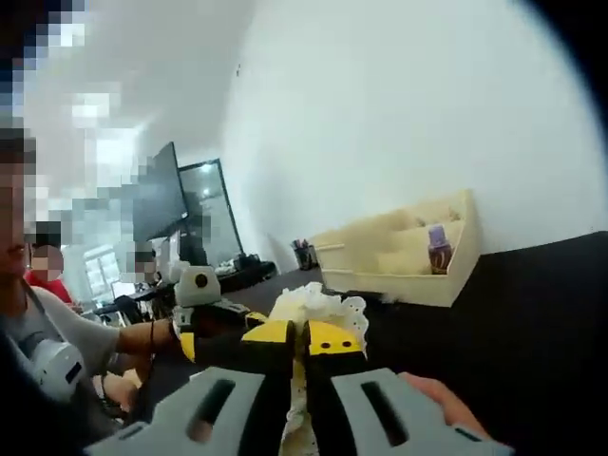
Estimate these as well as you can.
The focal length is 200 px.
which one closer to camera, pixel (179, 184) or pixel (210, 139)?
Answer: I'd say pixel (179, 184).
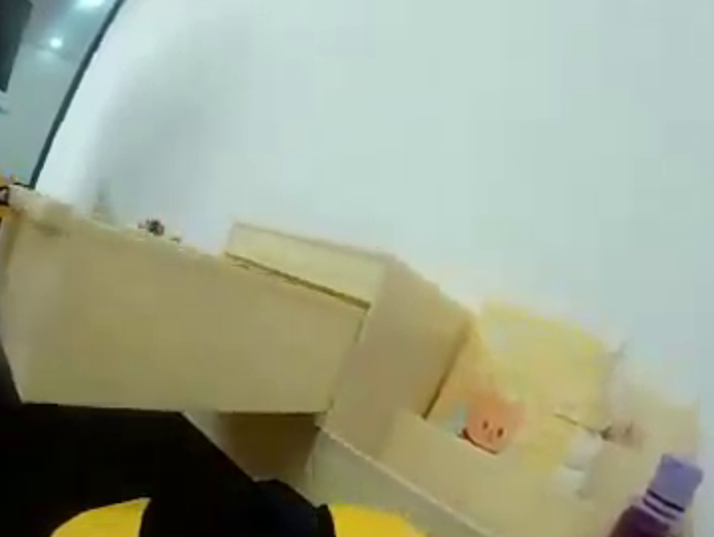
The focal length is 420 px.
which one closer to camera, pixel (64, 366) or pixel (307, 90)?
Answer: I'd say pixel (64, 366).
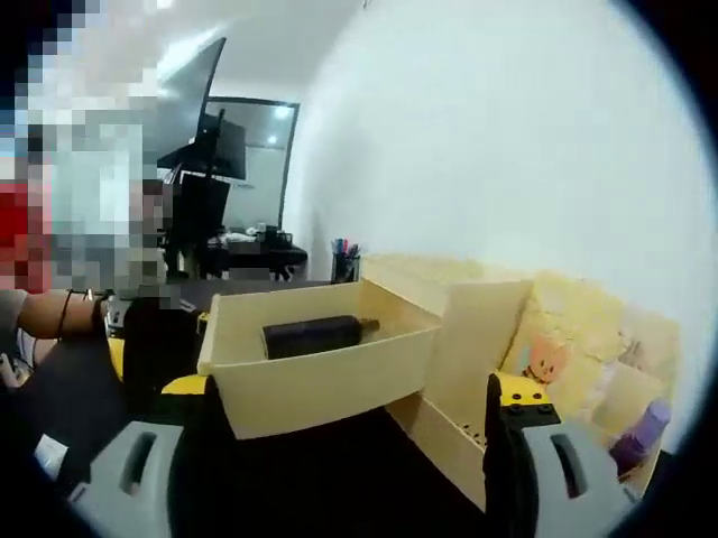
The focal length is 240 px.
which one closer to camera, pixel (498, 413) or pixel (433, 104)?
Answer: I'd say pixel (498, 413).
